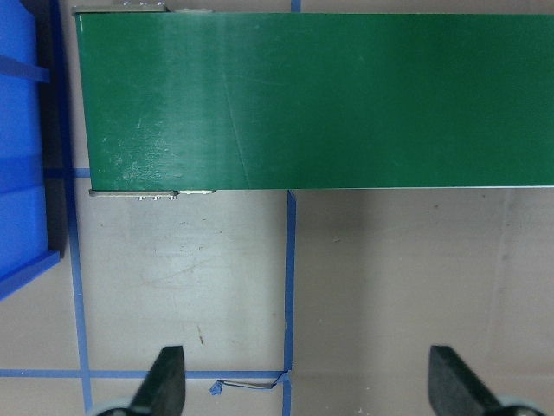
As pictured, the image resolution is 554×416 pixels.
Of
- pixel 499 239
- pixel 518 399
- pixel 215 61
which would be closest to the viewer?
pixel 215 61

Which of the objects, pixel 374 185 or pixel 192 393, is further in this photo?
pixel 192 393

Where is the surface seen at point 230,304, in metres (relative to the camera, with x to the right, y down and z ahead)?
(-0.056, 0.109, 0.462)

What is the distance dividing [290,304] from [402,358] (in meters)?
0.15

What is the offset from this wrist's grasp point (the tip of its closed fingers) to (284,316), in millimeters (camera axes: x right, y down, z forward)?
(-7, 67, 306)

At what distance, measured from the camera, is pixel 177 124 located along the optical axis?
354 millimetres

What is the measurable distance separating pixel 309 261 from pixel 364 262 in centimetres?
6.3

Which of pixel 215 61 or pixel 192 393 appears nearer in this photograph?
pixel 215 61

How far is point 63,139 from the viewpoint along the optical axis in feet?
1.38

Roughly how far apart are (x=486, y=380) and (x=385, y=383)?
0.410ft

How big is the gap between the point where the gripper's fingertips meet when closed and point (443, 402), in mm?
51

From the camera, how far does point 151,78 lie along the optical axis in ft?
1.14

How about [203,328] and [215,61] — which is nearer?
[215,61]

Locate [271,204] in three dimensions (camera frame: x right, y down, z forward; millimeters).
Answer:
(-9, -6, 440)

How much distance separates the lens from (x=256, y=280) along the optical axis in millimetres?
457

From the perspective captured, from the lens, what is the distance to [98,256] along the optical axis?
447mm

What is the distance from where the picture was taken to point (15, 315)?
458 mm

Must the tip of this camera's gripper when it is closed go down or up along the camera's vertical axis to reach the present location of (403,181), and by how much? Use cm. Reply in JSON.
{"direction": "up", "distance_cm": 8.3}

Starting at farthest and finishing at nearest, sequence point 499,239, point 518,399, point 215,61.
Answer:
point 518,399, point 499,239, point 215,61

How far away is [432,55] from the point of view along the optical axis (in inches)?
13.67

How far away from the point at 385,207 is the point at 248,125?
185 mm

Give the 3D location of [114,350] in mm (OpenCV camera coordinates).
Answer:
(-193, 165, 470)

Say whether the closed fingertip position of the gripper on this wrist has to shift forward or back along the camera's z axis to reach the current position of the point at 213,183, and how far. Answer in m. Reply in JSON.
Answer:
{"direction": "forward", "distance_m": 0.203}

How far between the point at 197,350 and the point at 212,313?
5.0 centimetres

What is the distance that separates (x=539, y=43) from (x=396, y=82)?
128 mm

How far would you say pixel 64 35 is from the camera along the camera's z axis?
1.312 ft

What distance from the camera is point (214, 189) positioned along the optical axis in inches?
14.33
